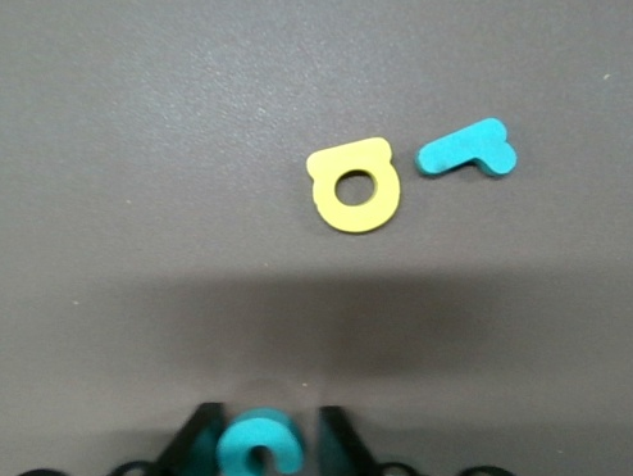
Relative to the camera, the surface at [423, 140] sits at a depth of 14.5 cm.
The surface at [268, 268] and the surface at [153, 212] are 3.9 cm apart.
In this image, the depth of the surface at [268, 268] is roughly 14.9 cm.
